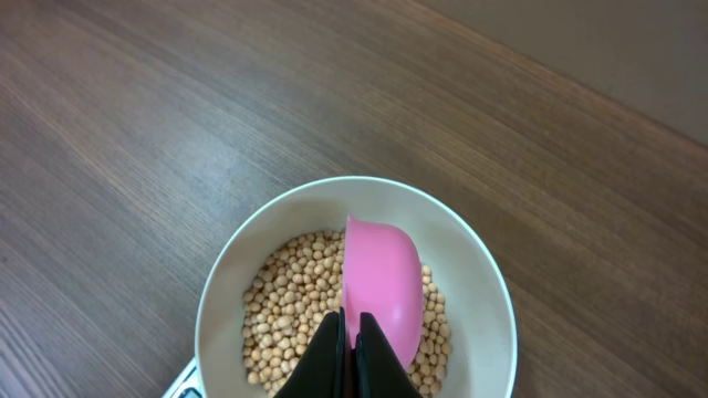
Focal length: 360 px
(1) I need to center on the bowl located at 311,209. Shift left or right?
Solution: left
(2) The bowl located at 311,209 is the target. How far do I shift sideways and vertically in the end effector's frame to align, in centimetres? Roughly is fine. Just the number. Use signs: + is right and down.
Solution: [-3, 3]
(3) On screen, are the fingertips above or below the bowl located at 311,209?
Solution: below
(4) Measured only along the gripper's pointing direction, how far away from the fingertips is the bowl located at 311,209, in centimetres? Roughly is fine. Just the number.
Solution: 14
